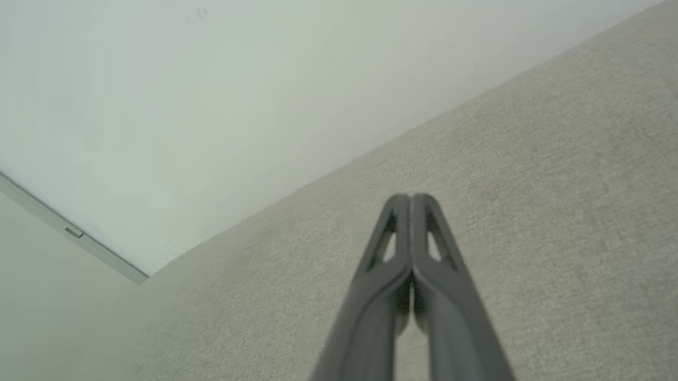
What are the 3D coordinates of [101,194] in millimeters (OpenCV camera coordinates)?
(-507, 7, 996)

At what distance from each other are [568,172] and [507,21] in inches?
15.13

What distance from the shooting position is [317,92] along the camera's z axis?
0.708 meters

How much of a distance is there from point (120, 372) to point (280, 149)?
1.386 feet

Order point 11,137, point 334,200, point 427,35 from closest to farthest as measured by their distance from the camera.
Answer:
point 334,200, point 427,35, point 11,137

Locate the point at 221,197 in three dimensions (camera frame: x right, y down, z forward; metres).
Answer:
(-0.236, 0.014, 0.916)

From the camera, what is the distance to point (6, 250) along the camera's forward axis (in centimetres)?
99.9

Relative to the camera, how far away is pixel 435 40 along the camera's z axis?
606mm

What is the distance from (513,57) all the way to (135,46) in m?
0.602

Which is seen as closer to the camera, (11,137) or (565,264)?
(565,264)

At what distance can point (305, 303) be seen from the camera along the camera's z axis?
1.185 ft

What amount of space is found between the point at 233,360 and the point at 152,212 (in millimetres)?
706

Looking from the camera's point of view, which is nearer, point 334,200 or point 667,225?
point 667,225

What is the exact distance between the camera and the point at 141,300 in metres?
0.695

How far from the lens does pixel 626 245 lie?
0.202 metres

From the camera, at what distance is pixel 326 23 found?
631 millimetres

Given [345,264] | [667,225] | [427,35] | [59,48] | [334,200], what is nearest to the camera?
[667,225]

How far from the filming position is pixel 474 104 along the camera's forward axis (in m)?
0.449

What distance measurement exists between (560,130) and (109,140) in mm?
841

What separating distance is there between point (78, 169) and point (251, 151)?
397 millimetres

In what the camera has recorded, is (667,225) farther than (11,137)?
No

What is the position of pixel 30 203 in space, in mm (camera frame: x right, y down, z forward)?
(-690, 30, 1051)

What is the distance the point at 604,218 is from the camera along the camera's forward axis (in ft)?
0.727
